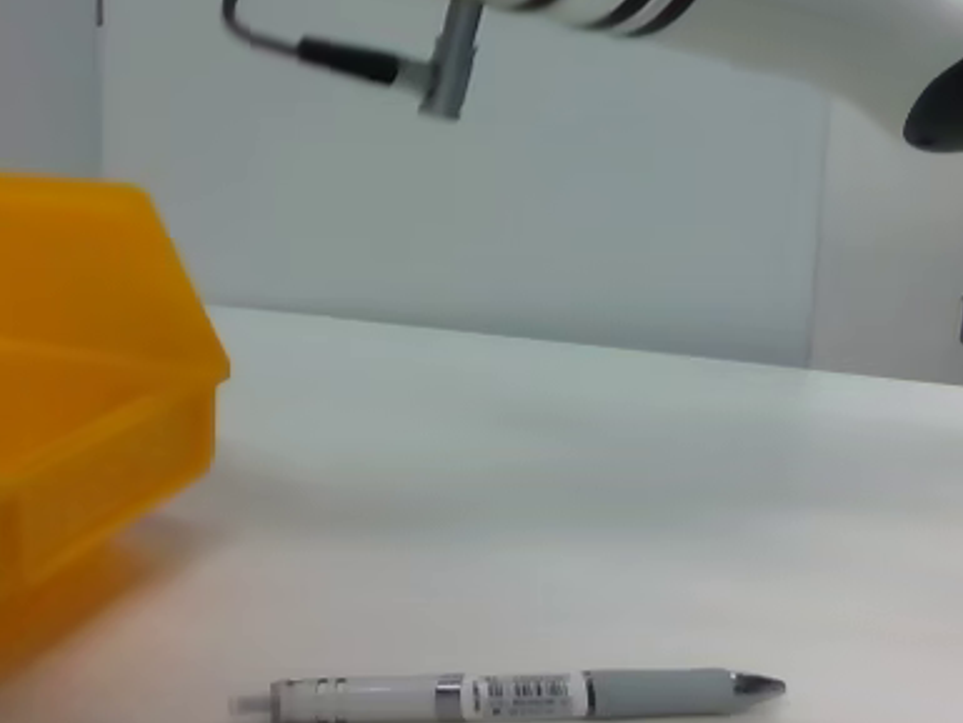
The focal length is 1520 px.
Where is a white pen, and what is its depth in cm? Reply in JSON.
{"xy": [606, 696], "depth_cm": 40.4}
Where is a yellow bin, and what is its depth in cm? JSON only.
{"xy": [26, 303], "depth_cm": 53.4}
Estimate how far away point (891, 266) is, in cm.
238.3
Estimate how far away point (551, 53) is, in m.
0.797
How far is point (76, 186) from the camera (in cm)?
52.3
